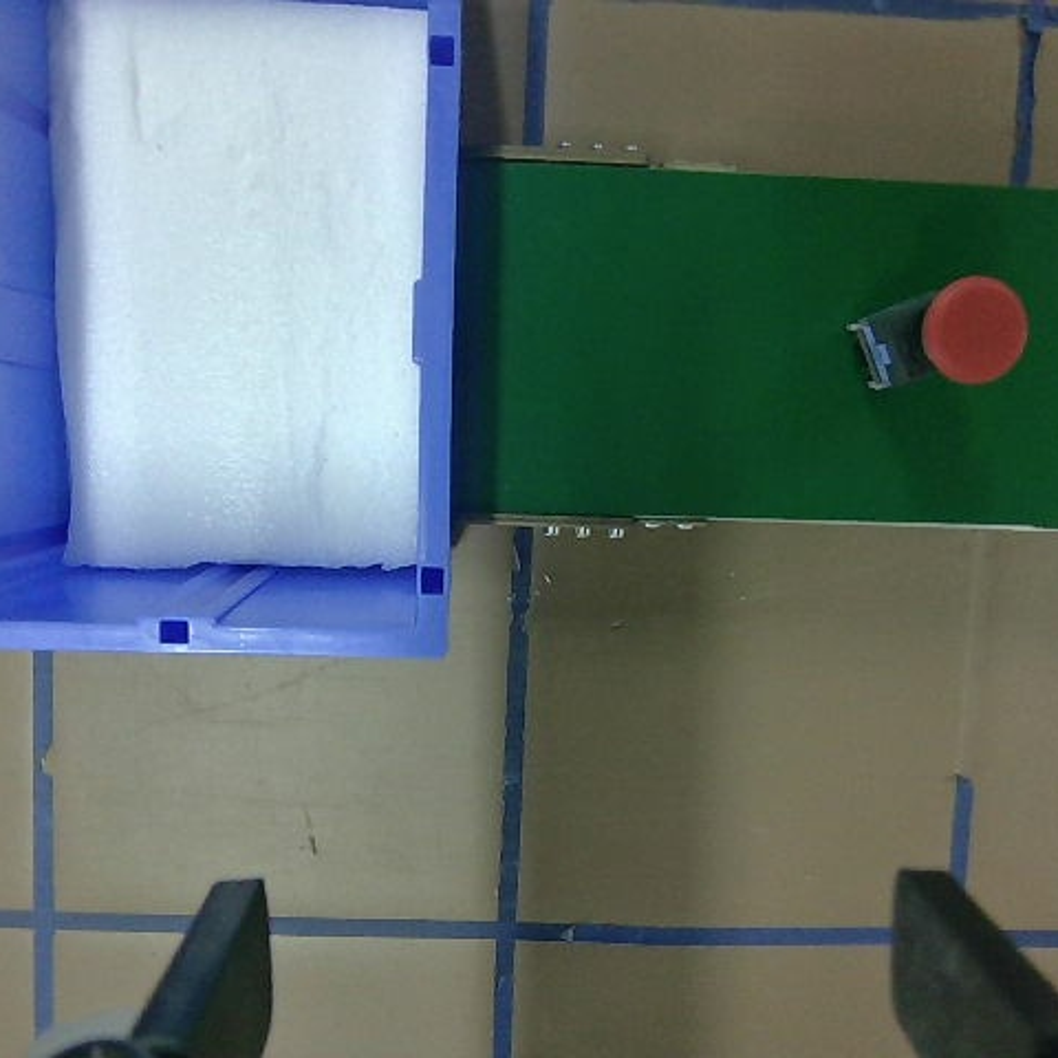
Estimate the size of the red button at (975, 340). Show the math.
Real size ≈ 4.0 cm
Endpoints: (975, 276), (975, 382)
Size in pixels = 382 − 276 = 106 px
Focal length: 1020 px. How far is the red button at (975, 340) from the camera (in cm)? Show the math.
Distance = focal length × real size ÷ size in pixels = 1020 × 4.0 ÷ 106 = 38.5 cm
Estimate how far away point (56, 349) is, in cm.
47.0
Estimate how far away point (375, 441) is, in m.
0.476
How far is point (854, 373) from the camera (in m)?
0.440
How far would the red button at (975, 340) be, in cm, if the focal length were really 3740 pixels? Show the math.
Distance = focal length × real size ÷ size in pixels = 3740 × 4.0 ÷ 106 = 141.1 cm
